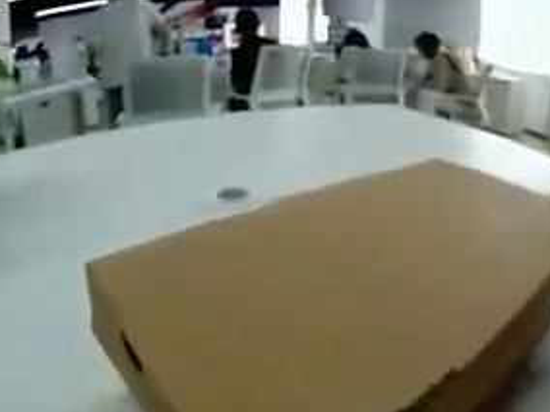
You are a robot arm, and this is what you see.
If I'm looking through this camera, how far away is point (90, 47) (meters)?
About 2.536 meters from the camera.

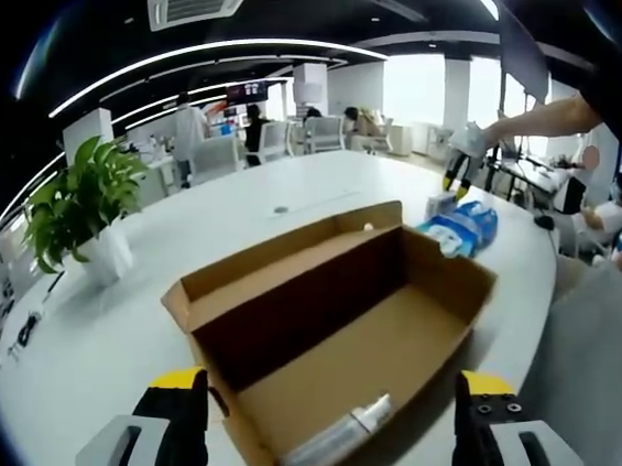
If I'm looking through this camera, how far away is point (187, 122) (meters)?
About 2.152 meters from the camera.

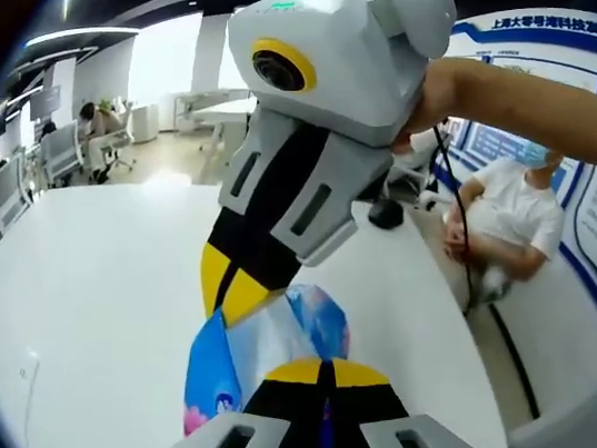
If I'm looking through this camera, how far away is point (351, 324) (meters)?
About 0.241 meters from the camera.

